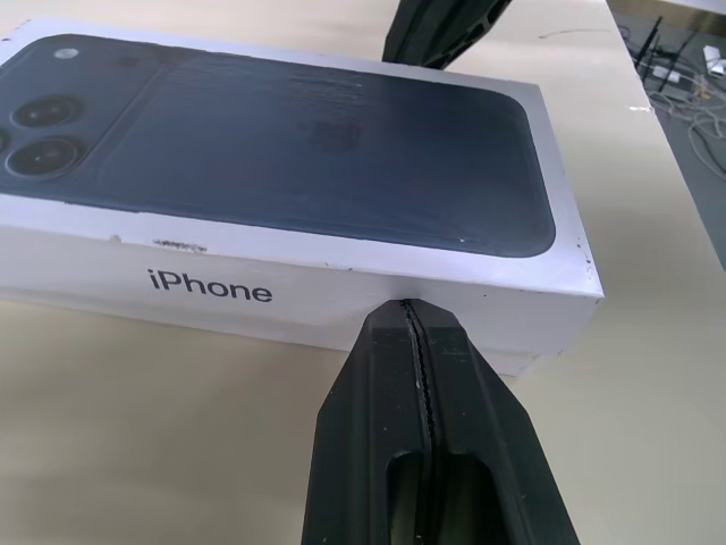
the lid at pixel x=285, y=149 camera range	11.6 centimetres
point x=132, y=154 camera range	11.0 centimetres
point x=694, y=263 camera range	18.2 centimetres
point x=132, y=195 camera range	10.0 centimetres
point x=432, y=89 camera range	14.5 centimetres
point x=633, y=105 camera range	26.1 centimetres
